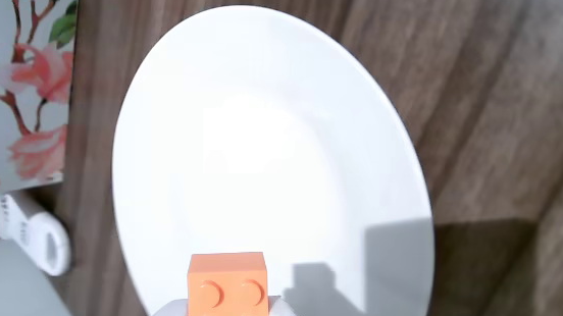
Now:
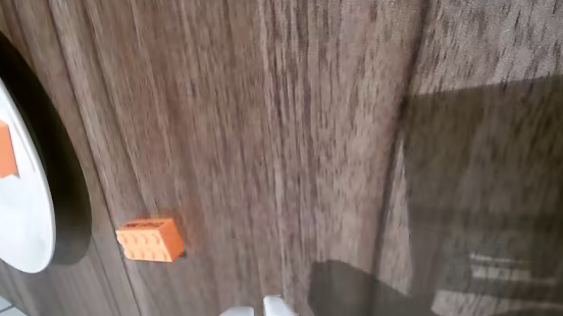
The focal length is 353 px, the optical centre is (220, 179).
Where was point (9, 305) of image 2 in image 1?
out of view
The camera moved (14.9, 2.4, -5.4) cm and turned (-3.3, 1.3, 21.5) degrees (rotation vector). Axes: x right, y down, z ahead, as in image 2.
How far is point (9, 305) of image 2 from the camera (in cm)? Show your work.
Same point in image 1: out of view, so can't triangulate
Estimated depth: about 40.5 cm
